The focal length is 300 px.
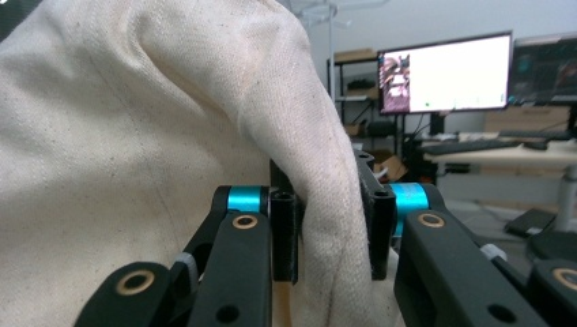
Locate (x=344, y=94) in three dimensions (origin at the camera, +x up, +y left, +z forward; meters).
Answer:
(0.797, -0.660, 3.459)

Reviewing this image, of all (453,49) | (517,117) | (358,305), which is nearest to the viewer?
(358,305)

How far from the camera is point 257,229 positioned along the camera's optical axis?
6.9 cm

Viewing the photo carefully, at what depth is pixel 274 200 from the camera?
0.275 ft

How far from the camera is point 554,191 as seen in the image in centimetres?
158.1

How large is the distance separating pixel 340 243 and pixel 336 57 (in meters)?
3.328

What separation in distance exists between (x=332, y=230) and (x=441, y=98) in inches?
68.75

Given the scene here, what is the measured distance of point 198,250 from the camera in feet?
0.229

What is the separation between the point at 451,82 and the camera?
5.067 feet

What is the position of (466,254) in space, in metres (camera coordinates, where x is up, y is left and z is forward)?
(-0.019, -0.037, 0.061)

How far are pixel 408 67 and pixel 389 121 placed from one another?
1554mm

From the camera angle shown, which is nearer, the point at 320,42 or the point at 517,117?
the point at 517,117

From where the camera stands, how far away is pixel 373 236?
86 mm

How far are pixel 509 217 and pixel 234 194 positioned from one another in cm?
263.5

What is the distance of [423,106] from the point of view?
163.3cm

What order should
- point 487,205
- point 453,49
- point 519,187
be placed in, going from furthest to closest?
point 487,205
point 519,187
point 453,49

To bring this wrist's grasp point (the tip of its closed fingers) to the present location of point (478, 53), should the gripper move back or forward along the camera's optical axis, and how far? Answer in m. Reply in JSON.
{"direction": "forward", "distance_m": 1.347}

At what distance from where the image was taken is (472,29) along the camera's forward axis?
2.426 m

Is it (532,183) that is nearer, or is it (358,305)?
(358,305)

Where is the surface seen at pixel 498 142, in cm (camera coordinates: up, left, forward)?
(9.8, -100.7, 140.6)

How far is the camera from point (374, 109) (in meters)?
3.396

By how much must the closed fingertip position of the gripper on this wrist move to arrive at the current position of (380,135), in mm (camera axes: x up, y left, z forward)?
(290, -945, 2961)

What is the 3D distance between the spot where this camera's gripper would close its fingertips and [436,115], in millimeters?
1802

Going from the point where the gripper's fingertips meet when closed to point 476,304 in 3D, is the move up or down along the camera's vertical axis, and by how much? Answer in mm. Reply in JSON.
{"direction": "down", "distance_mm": 17}

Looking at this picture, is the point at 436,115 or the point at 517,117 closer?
the point at 436,115

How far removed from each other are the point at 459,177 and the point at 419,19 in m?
1.654

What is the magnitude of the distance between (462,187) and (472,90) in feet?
1.840
